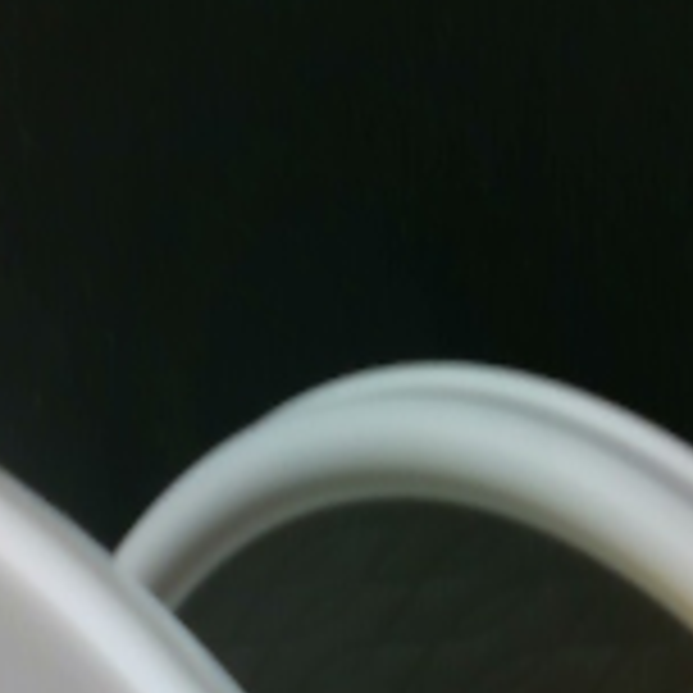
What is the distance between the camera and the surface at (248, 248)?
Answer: The distance between the lens and the surface at (248, 248) is 30.6 centimetres.
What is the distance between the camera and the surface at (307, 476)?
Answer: The distance between the lens and the surface at (307, 476) is 26.0 centimetres.
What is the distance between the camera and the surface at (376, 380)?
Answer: The distance between the lens and the surface at (376, 380) is 26.8 centimetres.
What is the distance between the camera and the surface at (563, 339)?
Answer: The distance between the lens and the surface at (563, 339) is 25.5 centimetres.
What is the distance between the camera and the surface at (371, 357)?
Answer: The distance between the lens and the surface at (371, 357) is 28.4 centimetres.
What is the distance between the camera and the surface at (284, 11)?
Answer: The distance between the lens and the surface at (284, 11) is 29.8 centimetres.
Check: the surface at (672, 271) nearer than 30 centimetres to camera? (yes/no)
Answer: yes
